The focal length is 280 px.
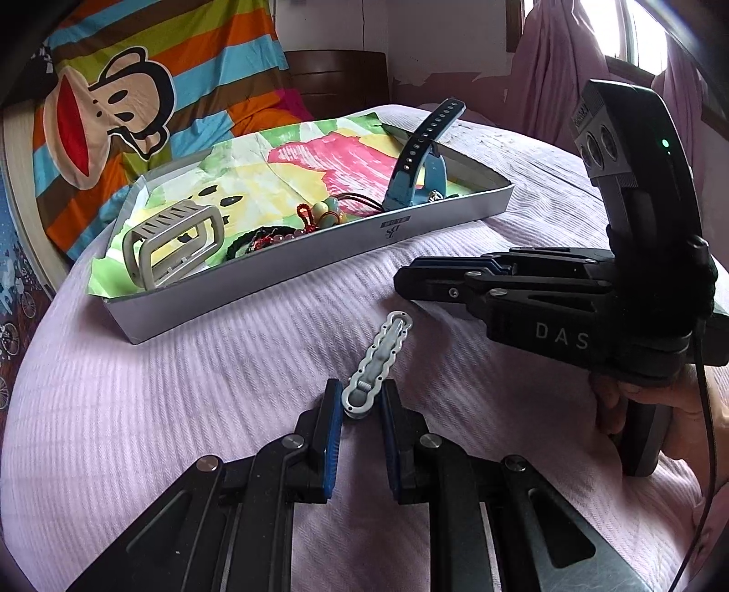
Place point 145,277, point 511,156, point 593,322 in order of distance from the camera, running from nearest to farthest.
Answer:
point 593,322
point 145,277
point 511,156

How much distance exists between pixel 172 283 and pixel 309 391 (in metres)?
0.086

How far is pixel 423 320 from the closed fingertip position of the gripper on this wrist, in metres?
0.047

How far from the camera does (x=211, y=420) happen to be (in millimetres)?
96

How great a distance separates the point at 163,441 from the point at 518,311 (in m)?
0.143

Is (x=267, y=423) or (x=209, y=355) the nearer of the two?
(x=267, y=423)

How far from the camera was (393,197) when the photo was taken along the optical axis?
0.190 metres

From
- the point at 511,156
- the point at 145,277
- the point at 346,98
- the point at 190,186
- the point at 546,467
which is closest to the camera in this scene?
the point at 546,467

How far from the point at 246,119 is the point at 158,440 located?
1252 mm

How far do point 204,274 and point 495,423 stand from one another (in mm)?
152

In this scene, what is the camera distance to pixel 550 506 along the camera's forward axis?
4.7cm

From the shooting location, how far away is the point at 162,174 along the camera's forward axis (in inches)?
9.50

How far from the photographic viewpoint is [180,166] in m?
0.250

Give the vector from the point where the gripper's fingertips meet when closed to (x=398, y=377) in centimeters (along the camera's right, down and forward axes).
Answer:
(1.7, -0.9, -1.2)

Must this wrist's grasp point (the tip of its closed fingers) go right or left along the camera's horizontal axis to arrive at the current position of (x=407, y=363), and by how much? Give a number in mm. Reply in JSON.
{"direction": "right", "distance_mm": 21}

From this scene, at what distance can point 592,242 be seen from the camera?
184 millimetres

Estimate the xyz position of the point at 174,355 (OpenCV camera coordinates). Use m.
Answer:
(-0.093, 0.019, 0.118)

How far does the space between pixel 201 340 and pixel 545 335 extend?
5.86 inches

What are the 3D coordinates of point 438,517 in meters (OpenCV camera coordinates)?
(0.018, 0.046, 0.051)

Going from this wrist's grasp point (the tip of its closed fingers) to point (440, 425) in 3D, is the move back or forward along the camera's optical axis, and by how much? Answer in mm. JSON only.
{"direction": "back", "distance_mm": 25}

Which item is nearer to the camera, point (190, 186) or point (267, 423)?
point (267, 423)

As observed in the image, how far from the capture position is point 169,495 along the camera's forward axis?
0.157ft

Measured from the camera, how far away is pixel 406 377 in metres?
0.118

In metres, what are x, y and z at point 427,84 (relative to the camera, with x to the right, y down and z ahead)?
(0.361, -1.254, 1.090)

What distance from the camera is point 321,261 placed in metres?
0.162

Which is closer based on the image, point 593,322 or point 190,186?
point 593,322

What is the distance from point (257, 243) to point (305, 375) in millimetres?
90
